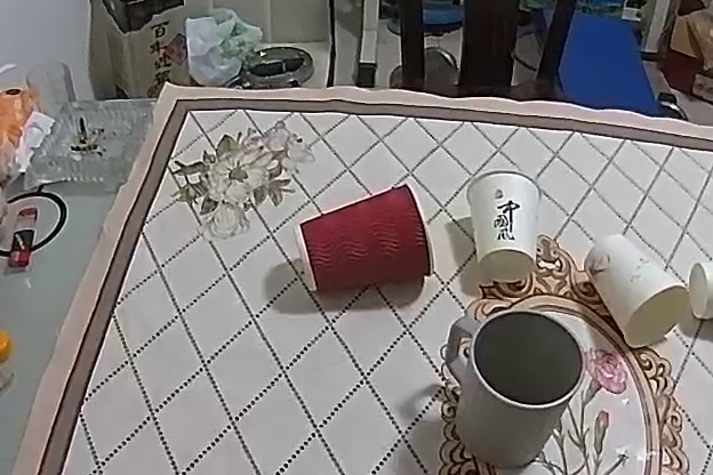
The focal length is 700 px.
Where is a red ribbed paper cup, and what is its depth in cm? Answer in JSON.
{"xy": [374, 242], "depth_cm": 58.7}
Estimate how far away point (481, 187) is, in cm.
63.4
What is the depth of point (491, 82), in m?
1.379
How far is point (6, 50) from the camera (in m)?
0.911
